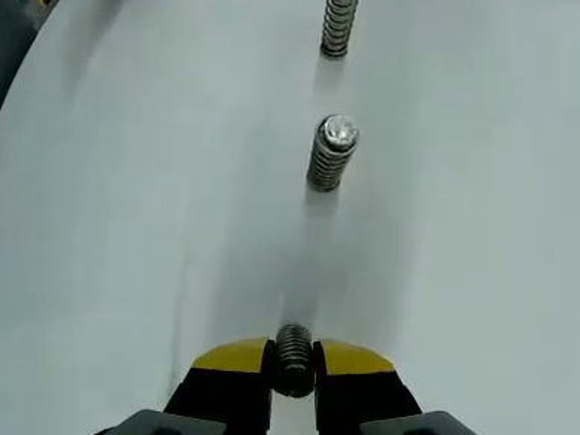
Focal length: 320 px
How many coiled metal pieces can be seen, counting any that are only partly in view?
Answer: Three
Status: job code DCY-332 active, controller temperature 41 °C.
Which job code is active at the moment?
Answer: DCY-332
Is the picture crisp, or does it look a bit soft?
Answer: It looks a bit soft and low in resolution, though the main objects are still easy to make out.
Check which of the spot at (313, 286) and the spring at (295, 359) is farther from the camera.
Answer: the spot at (313, 286)
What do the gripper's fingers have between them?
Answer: A dark metal spring
